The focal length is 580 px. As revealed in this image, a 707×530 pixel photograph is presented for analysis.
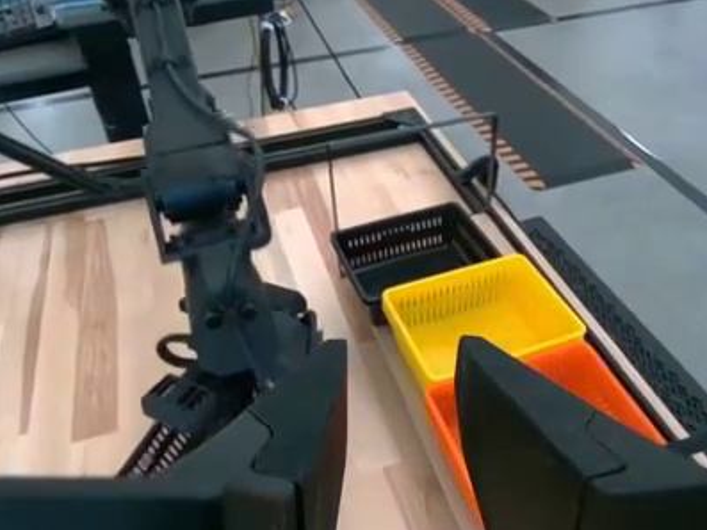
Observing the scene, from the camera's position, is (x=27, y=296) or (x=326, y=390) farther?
(x=27, y=296)

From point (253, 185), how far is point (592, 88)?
2.999 m

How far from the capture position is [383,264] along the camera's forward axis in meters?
0.725

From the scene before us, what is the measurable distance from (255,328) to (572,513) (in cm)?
36.5

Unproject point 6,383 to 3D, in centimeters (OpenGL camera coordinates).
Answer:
(-38.5, -13.1, -63.1)

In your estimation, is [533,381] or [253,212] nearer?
[533,381]

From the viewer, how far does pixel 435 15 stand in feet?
12.618

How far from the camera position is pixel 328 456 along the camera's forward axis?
7.1cm

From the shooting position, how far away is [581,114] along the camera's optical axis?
2.799 metres

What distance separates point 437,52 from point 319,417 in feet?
11.789

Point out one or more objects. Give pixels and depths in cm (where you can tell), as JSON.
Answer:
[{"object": "red basket", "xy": [608, 408]}, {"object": "black basket", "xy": [405, 248], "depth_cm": 72.7}, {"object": "yellow basket", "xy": [478, 312], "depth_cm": 60.5}]

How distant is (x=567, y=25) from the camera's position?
11.864 feet

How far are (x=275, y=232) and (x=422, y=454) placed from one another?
382 mm

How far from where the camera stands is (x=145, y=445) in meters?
0.494

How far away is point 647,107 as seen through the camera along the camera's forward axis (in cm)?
282.6

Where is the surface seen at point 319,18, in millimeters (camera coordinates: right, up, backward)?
(-230, 1666, -3889)

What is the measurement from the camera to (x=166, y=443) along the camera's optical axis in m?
0.481

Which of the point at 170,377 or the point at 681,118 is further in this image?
the point at 681,118
